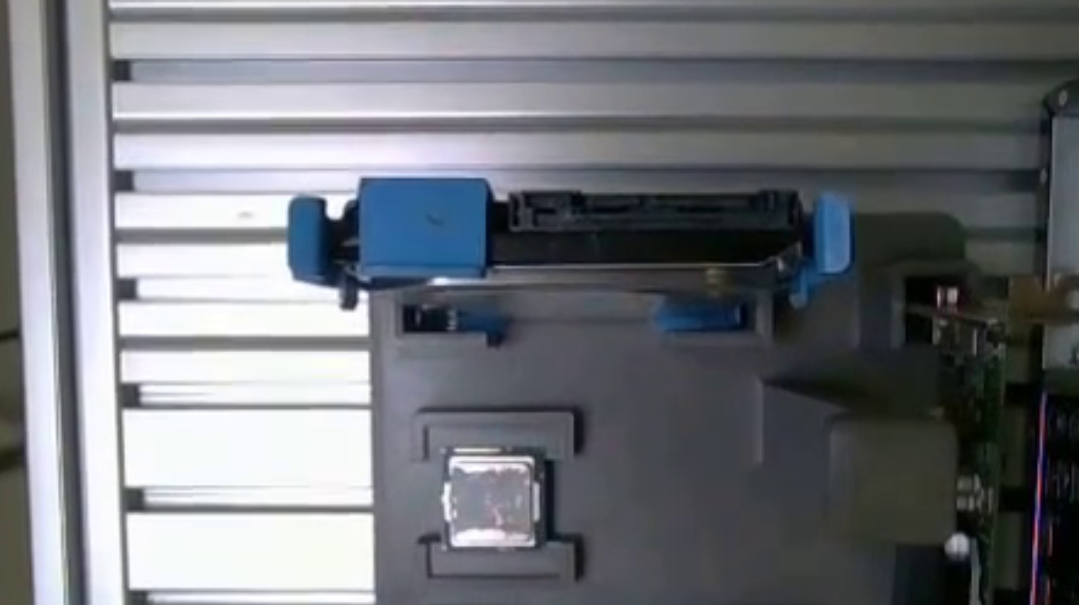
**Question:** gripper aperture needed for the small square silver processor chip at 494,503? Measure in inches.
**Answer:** 1.4 inches

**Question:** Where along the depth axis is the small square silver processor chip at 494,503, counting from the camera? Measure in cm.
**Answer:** 34.2 centimetres

